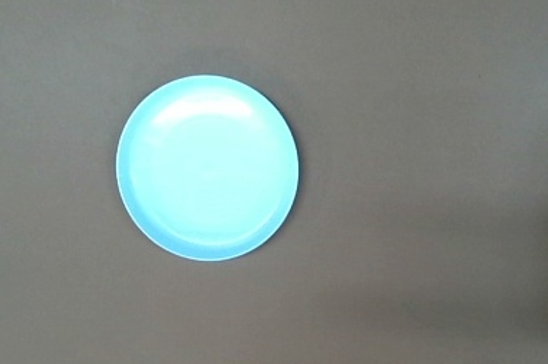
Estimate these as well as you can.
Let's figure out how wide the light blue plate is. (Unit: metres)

approx. 0.185 metres

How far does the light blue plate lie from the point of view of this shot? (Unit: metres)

approx. 0.572 metres

